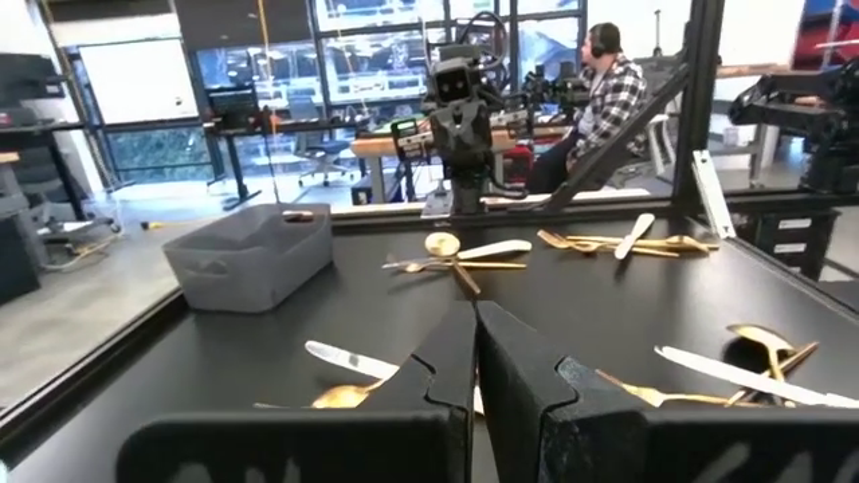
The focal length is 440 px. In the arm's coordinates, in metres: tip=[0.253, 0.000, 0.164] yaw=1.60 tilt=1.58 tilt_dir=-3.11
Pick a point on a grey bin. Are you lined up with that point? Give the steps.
Grey bin: pixel (243, 260)
Where the gripper would land if lowered straight down: below the picture
Gap right in the picture ≈ -0.231 m
Gap up in the picture ≈ 0.351 m
Picture right, in the arm's axes = (cos(yaw), sin(yaw)) = (cos(1.60), sin(1.60)) = (-0.029, 1.000)
Picture up, in the arm's axes = (-sin(yaw), cos(yaw)) = (-1.000, -0.029)
Move = gap right * picture right + gap up * picture up = -0.231 * (-0.029, 1.000) + 0.351 * (-1.000, -0.029) = (-0.344, -0.241) m
Goal = tip + move = (0.253, 0.000) + (-0.344, -0.241) = (-0.091, -0.241) m
Distance to move = sqrt((-0.344)^2 + (-0.241)^2) = 0.420 m
Lined up (within 0.02 m)? 0.420 >= 0.02, so no
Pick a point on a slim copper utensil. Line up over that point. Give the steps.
Slim copper utensil: pixel (792, 362)
Where the gripper would land if lowered straight down: below the picture
Gap right in the picture ≈ 0.266 m
Gap up in the picture ≈ 0.197 m
Picture right, in the arm's axes = (cos(yaw), sin(yaw)) = (cos(1.60), sin(1.60)) = (-0.029, 1.000)
Picture up, in the arm's axes = (-sin(yaw), cos(yaw)) = (-1.000, -0.029)
Move = gap right * picture right + gap up * picture up = 0.266 * (-0.029, 1.000) + 0.197 * (-1.000, -0.029) = (-0.205, 0.260) m
Goal = tip + move = (0.253, 0.000) + (-0.205, 0.260) = (0.048, 0.260) m
Distance to move = sqrt((-0.205)^2 + 0.260^2) = 0.331 m
Lined up already (within 0.02 m)? 0.331 >= 0.02, so no
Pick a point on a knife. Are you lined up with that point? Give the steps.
Knife: pixel (708, 366)
Where the gripper would land if lowered straight down: below the picture
Gap right in the picture ≈ 0.195 m
Gap up in the picture ≈ 0.192 m
Picture right, in the arm's axes = (cos(yaw), sin(yaw)) = (cos(1.60), sin(1.60)) = (-0.029, 1.000)
Picture up, in the arm's axes = (-sin(yaw), cos(yaw)) = (-1.000, -0.029)
Move = gap right * picture right + gap up * picture up = 0.195 * (-0.029, 1.000) + 0.192 * (-1.000, -0.029) = (-0.198, 0.189) m
Goal = tip + move = (0.253, 0.000) + (-0.198, 0.189) = (0.055, 0.189) m
Distance to move = sqrt((-0.198)^2 + 0.189^2) = 0.274 m
Lined up (within 0.02 m)? 0.274 >= 0.02, so no
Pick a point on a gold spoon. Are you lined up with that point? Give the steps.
Gold spoon: pixel (753, 333)
Where the gripper would land if lowered straight down: below the picture
Gap right in the picture ≈ 0.251 m
Gap up in the picture ≈ 0.223 m
Picture right, in the arm's axes = (cos(yaw), sin(yaw)) = (cos(1.60), sin(1.60)) = (-0.029, 1.000)
Picture up, in the arm's axes = (-sin(yaw), cos(yaw)) = (-1.000, -0.029)
Move = gap right * picture right + gap up * picture up = 0.251 * (-0.029, 1.000) + 0.223 * (-1.000, -0.029) = (-0.230, 0.245) m
Goal = tip + move = (0.253, 0.000) + (-0.230, 0.245) = (0.023, 0.245) m
Distance to move = sqrt((-0.230)^2 + 0.245^2) = 0.336 m
Lined up (within 0.02 m)? 0.336 >= 0.02, so no
